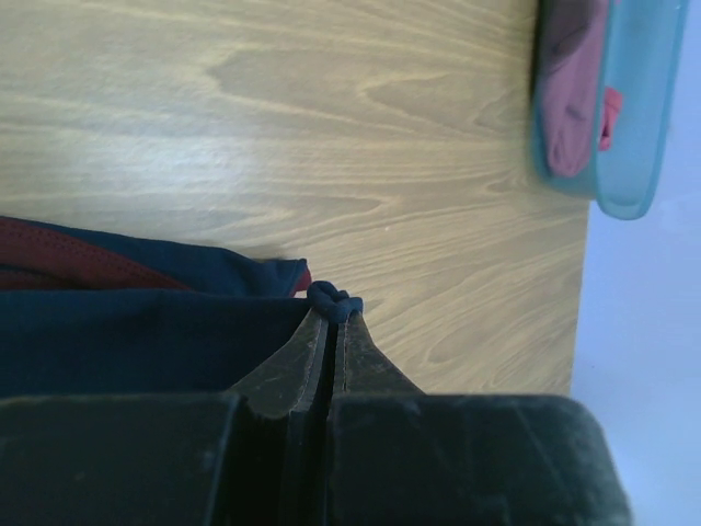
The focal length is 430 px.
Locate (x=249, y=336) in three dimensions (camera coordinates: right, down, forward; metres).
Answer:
(-0.050, 0.033, 0.207)

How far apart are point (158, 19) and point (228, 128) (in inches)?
2.13

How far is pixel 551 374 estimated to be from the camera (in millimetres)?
592

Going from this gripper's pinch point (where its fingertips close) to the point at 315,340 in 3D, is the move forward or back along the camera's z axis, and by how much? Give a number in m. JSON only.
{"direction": "back", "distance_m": 0.041}

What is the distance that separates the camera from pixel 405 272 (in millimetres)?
334

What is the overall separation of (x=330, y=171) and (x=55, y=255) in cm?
15.3

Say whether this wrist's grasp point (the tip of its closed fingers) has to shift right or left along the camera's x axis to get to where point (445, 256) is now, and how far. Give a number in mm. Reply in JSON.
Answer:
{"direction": "right", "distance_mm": 84}

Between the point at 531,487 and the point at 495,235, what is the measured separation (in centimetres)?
41.7

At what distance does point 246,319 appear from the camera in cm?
20.6

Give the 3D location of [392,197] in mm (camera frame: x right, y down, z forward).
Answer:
(28, -52, 311)

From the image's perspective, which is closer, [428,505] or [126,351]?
[428,505]

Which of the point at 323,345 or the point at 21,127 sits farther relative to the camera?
the point at 21,127

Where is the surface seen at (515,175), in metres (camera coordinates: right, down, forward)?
(0.164, -0.095, 0.434)

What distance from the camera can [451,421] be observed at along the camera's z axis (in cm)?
3.2

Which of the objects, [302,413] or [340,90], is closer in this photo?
[302,413]

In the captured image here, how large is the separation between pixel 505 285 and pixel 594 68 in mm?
224

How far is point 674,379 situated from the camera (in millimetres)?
592

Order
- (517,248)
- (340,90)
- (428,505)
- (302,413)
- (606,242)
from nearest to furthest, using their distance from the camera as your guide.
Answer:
(428,505)
(302,413)
(340,90)
(517,248)
(606,242)

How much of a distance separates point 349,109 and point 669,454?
689 millimetres

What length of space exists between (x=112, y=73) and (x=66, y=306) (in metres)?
0.10

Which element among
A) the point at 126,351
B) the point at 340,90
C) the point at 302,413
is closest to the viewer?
the point at 302,413

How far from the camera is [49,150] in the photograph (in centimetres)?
16.8

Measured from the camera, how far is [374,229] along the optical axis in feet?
0.99

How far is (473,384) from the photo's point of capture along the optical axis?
0.44m

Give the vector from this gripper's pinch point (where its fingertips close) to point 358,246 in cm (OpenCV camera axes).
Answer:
(0.9, -3.2, 14.5)

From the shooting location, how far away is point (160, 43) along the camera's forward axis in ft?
0.62

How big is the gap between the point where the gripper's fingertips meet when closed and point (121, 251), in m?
0.11
